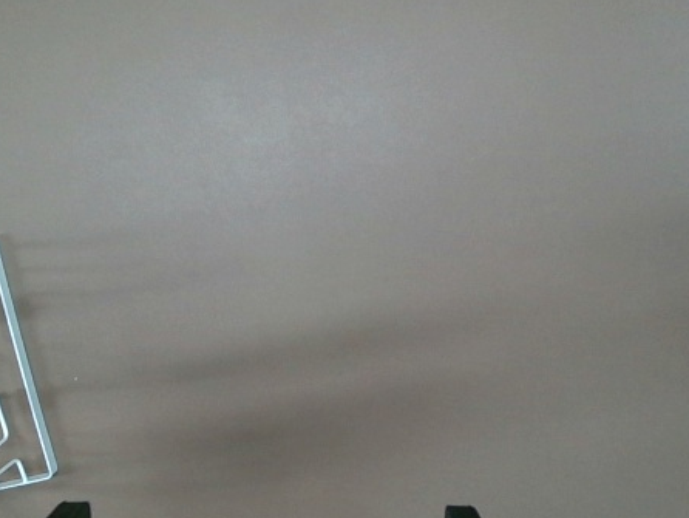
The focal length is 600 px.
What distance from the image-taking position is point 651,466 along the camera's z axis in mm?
560

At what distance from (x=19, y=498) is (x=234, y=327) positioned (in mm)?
258

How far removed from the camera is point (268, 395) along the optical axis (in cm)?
53.0

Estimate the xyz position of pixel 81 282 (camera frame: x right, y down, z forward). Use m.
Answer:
(-0.231, 0.020, 0.511)

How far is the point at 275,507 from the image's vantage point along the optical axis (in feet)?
1.77

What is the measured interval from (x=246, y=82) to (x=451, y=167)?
18.9 cm

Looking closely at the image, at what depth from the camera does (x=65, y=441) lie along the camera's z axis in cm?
52.0

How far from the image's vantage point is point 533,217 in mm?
534

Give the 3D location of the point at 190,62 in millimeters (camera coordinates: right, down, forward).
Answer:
(-130, -165, 504)

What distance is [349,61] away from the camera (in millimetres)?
513

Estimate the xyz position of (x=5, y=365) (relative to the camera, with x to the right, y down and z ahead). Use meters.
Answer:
(-0.303, 0.095, 0.511)

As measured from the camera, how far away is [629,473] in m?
0.56

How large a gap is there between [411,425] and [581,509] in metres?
0.18

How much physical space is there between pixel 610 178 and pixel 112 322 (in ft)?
1.49

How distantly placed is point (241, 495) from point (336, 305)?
0.20 meters

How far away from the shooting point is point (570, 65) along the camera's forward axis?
1.726ft

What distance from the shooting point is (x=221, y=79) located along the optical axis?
1.663 feet

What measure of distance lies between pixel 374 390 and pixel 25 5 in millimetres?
443
